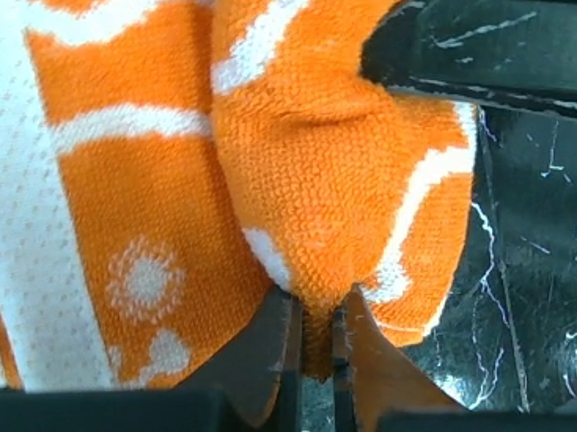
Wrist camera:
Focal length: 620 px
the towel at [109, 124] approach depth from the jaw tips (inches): 0.6
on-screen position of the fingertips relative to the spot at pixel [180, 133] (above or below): below
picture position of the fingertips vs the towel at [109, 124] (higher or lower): lower
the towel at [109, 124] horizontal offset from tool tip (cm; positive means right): -4.4
